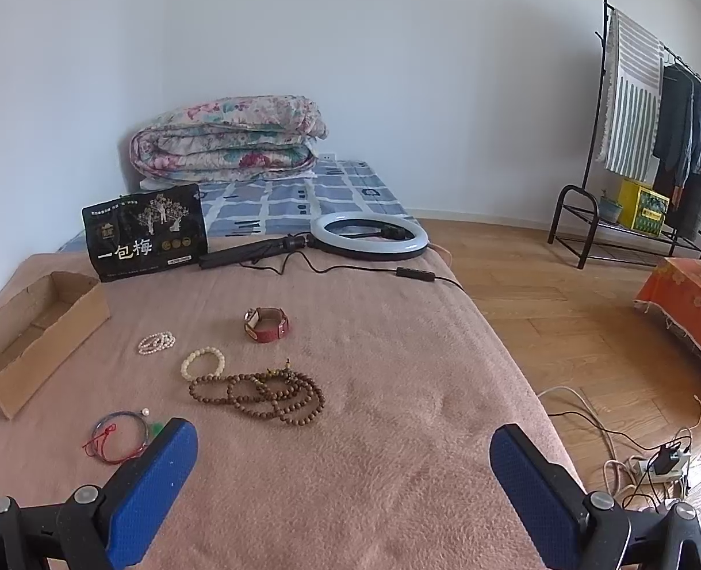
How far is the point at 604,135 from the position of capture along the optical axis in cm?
135.0

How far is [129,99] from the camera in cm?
106.7

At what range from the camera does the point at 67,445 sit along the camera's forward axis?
0.850ft

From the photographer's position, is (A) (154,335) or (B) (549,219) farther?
(B) (549,219)

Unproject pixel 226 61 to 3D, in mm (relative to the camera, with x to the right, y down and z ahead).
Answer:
(-575, -1084, 1368)

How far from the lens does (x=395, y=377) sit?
40.1 centimetres

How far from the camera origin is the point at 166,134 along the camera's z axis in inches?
42.78

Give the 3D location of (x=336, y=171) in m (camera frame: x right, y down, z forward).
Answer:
(-0.057, -0.492, 1.470)

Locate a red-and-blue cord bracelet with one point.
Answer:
(122,436)

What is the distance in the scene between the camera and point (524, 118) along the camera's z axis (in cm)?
166.3

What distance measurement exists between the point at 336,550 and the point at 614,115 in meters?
2.045

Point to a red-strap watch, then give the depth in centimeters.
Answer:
[267, 324], 47.2 centimeters

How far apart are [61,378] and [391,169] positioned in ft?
5.593

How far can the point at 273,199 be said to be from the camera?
104.6 cm

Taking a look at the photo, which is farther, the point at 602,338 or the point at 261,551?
the point at 602,338

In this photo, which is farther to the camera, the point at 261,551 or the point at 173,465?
the point at 261,551

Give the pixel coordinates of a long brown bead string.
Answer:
[263, 396]

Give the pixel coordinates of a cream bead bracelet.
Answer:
(203, 363)

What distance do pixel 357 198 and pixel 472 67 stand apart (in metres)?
1.144

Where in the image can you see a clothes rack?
(643,137)

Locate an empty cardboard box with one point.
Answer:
(33, 336)

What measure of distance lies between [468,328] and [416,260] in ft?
0.740

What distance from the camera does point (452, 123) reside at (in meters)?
1.669
